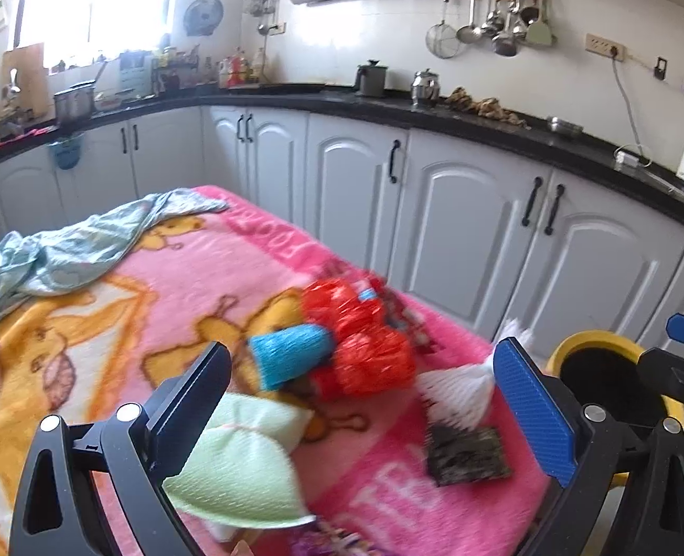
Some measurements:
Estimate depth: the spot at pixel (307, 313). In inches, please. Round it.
11 in
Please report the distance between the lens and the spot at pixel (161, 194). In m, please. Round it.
0.63 m
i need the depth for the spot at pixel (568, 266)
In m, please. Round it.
0.65 m
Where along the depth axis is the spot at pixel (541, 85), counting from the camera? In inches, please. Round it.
35 in
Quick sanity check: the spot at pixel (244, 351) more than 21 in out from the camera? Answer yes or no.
no
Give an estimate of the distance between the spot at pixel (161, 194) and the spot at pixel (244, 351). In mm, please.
513 mm
